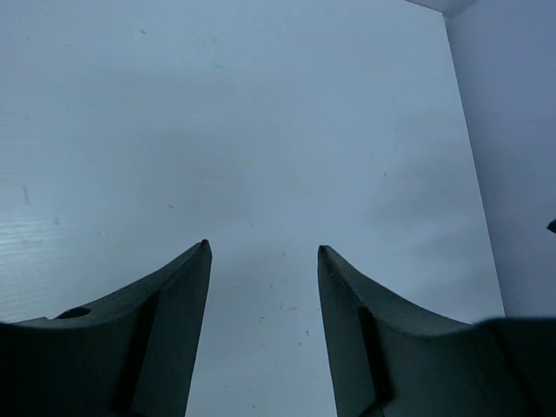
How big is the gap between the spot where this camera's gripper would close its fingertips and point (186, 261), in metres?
0.041

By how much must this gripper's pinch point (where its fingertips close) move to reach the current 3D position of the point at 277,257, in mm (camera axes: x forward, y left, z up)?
(267, -7, -39)

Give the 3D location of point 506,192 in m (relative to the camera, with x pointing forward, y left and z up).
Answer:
(0.666, -0.456, 0.036)

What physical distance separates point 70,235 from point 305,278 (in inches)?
10.43

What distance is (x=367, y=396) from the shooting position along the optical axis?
7.2cm

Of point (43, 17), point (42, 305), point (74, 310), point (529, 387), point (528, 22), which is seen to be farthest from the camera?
point (528, 22)

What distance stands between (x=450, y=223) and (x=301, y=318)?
353mm

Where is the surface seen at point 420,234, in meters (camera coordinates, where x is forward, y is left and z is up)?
(0.560, -0.238, -0.039)

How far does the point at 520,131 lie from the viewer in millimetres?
635

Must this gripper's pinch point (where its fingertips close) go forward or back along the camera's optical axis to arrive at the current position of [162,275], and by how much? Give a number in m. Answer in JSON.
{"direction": "back", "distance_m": 0.044}

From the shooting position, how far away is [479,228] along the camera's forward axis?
0.650 m

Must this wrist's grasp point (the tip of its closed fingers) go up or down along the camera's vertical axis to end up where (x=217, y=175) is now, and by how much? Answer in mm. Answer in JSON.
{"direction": "up", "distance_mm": 58}

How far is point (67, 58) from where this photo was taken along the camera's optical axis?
32.6cm

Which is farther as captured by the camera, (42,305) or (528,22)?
(528,22)

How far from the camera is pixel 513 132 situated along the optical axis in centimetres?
64.5

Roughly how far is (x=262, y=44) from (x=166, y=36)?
0.417 ft

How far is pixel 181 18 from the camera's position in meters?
0.392

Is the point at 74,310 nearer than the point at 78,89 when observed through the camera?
Yes

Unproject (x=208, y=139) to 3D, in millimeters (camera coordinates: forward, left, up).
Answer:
(390, 79, 82)

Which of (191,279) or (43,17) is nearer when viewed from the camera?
(191,279)

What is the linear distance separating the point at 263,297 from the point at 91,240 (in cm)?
19.4

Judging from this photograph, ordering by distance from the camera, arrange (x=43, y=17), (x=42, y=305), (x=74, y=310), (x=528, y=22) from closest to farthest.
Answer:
(x=74, y=310) → (x=42, y=305) → (x=43, y=17) → (x=528, y=22)

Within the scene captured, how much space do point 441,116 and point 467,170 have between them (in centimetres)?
11.9

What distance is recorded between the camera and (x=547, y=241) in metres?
0.616

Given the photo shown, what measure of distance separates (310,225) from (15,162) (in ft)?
1.049

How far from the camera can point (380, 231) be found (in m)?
0.513

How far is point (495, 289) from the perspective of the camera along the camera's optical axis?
653mm
